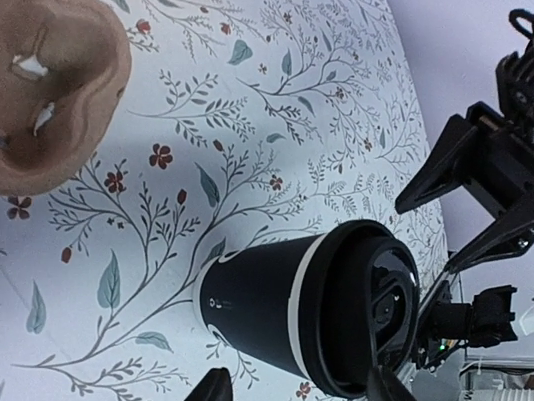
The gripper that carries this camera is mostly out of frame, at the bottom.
For alignment with the brown pulp cup carrier at pixel <56, 48>, the direction of travel is left.
The remaining forward travel before the fingers are even with the brown pulp cup carrier at pixel <56, 48> is four inches.
In image space, the end effector points at the brown pulp cup carrier at pixel <56, 48> after moving up.
